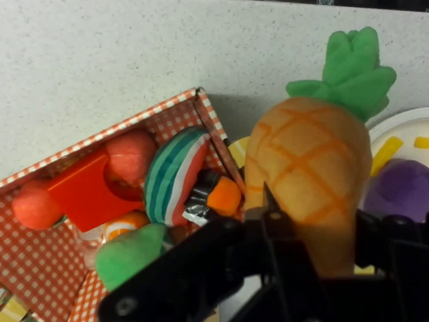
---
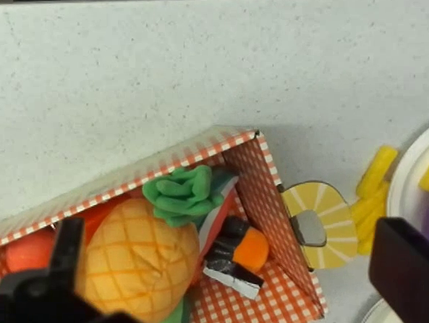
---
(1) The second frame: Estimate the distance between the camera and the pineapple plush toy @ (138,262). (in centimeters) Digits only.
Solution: 37.0
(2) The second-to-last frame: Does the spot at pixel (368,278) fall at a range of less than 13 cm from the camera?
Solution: Yes.
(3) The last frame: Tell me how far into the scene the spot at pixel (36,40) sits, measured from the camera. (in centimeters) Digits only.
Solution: 43.8
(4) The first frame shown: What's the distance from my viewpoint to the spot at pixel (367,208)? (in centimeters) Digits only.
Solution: 36.3
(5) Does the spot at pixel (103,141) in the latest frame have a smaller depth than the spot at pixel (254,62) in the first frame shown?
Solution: No.
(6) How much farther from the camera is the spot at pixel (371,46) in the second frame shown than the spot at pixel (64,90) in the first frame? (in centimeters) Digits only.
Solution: 14.0
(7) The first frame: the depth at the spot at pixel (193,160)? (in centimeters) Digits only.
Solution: 32.9
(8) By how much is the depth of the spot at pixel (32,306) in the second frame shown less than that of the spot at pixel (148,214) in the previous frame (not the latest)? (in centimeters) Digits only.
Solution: 25.3
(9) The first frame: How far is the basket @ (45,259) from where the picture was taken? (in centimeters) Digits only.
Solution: 38.8
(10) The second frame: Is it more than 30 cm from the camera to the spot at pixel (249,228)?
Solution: Yes.
